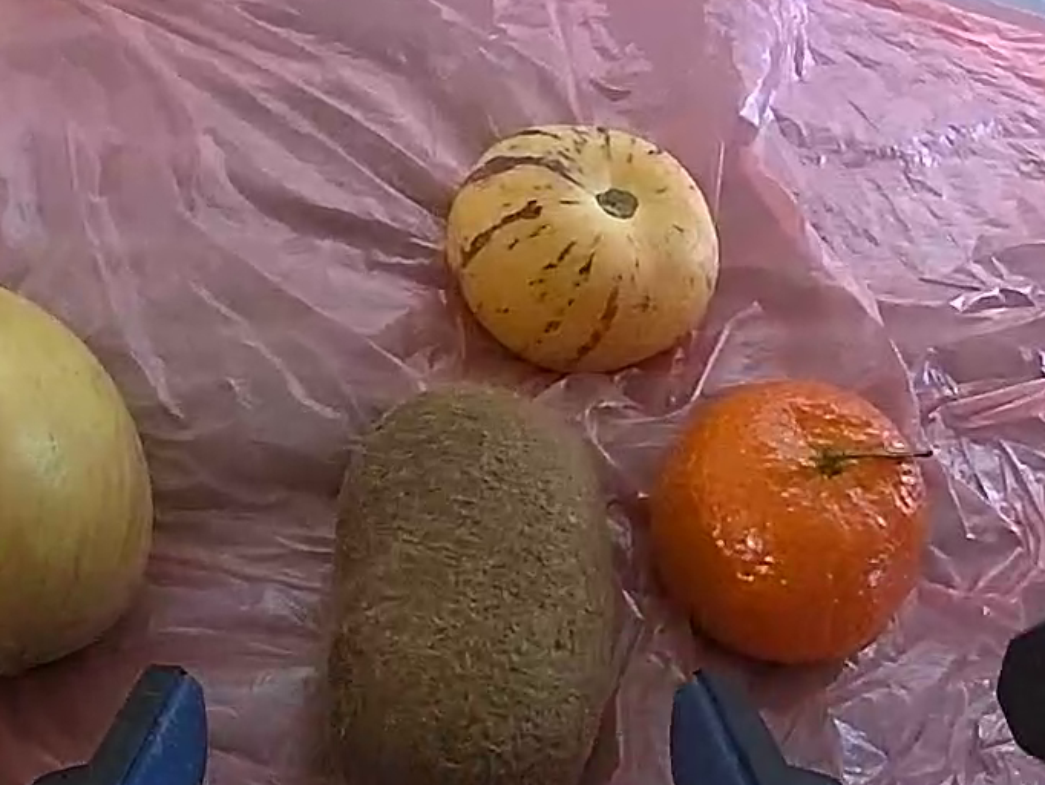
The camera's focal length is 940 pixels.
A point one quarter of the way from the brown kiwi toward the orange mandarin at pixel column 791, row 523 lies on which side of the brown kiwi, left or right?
right
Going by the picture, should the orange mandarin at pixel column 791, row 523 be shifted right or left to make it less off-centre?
left
